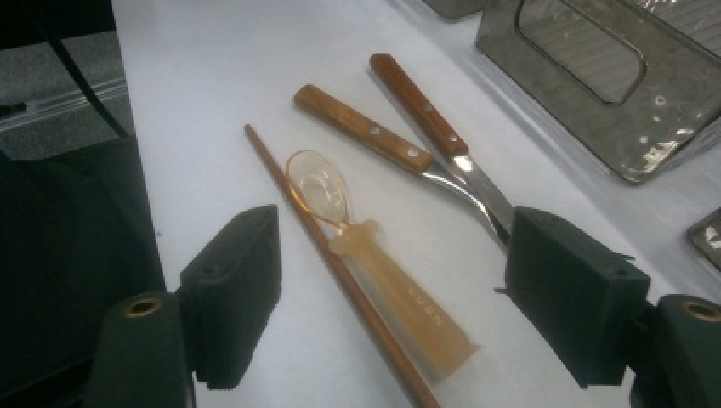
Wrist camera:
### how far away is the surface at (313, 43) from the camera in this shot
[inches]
approx. 10.9 inches

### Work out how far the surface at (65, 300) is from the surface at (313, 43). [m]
approx. 0.225 metres

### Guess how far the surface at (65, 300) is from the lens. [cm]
approx. 19.2 centimetres

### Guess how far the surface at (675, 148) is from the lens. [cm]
approx. 17.8 centimetres

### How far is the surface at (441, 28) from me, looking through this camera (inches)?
approx. 11.3 inches

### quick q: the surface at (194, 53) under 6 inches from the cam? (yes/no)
no

